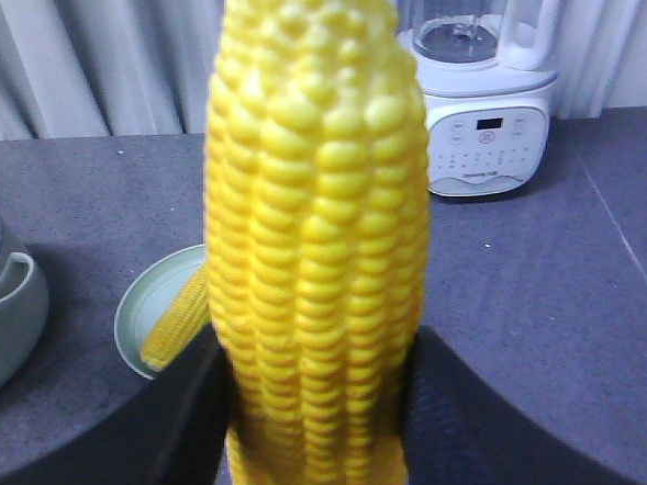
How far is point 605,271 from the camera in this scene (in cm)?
63.8

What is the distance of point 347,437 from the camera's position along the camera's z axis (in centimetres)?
7.6

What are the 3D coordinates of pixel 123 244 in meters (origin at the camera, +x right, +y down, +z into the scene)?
(-0.264, 0.002, 0.721)

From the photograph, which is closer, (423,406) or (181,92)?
(423,406)

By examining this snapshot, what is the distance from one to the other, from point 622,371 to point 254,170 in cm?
57.5

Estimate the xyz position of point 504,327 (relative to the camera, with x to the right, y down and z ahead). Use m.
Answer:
(0.195, 0.092, 0.593)

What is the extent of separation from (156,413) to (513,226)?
67.7 centimetres

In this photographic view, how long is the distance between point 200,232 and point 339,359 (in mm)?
647

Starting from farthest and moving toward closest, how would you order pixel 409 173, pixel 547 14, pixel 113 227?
pixel 113 227
pixel 547 14
pixel 409 173

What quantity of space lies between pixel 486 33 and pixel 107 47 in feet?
1.785

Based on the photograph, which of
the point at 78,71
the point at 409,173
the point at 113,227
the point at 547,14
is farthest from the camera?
the point at 78,71

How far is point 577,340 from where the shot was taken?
576 mm

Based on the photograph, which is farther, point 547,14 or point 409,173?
point 547,14

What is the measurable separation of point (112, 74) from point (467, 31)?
53.2cm

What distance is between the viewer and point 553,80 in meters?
0.636

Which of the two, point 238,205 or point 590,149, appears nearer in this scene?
point 238,205

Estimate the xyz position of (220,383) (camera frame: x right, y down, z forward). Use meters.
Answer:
(-0.018, 0.025, 0.098)

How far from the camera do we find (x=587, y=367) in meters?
0.554

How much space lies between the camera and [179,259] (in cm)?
66.4

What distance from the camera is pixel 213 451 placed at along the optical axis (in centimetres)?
7.1

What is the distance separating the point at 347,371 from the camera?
9.6cm

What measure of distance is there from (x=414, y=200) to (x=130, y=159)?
84.3 cm

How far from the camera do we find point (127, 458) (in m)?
0.069
